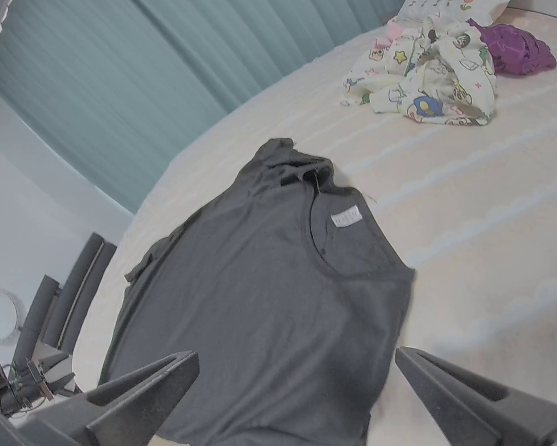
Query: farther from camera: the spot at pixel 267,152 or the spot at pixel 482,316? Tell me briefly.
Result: The spot at pixel 267,152 is more distant.
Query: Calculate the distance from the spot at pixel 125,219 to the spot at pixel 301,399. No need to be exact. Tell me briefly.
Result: Estimated: 2.78 metres.
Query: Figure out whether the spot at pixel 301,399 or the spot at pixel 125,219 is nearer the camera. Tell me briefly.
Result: The spot at pixel 301,399 is nearer the lens.
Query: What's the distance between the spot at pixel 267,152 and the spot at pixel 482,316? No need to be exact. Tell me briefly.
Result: That's roughly 0.40 metres.
